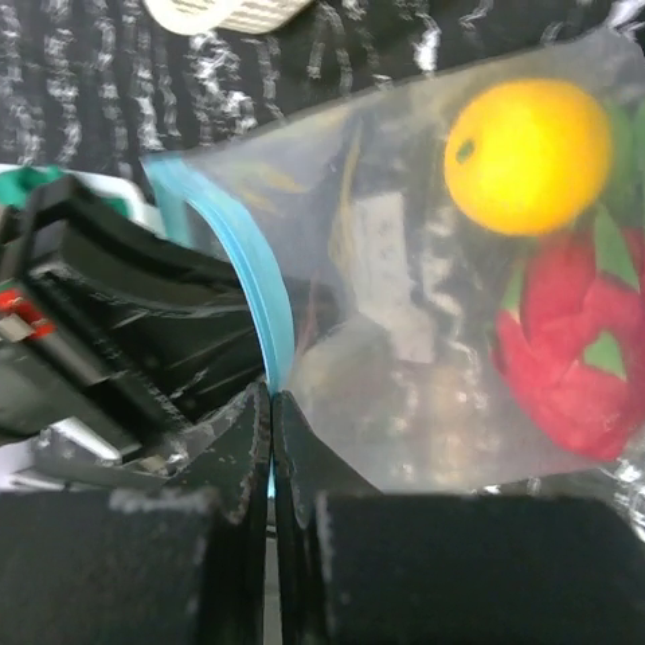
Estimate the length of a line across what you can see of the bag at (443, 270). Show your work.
True size ≈ 29.4 cm
Opposite edges: (388, 89), (507, 481)
Apparent size = √((507 - 388)² + (481 - 89)²) = 410 px
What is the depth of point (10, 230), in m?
0.18
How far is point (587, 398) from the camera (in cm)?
28.0
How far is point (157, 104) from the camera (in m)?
0.57
